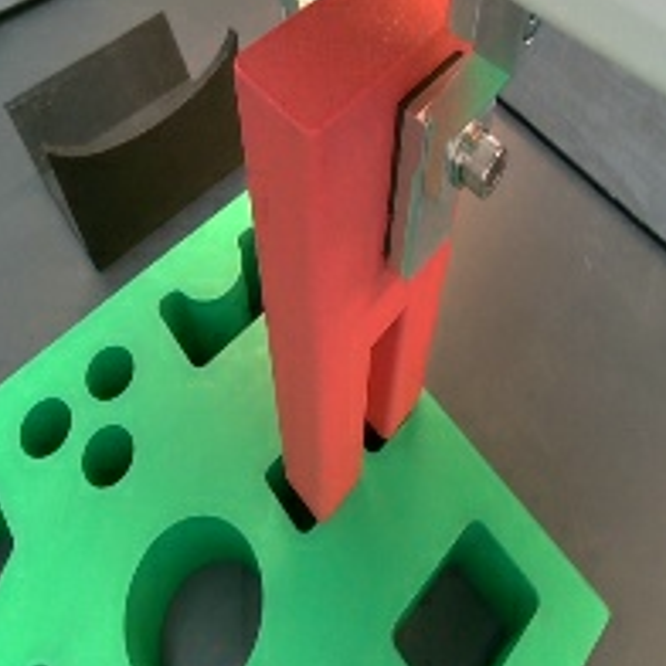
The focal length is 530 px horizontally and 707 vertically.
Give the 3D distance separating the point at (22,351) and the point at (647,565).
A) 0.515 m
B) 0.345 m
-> B
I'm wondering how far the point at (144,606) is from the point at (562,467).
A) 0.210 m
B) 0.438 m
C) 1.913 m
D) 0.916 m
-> A
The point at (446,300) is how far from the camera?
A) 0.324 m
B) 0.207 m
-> A
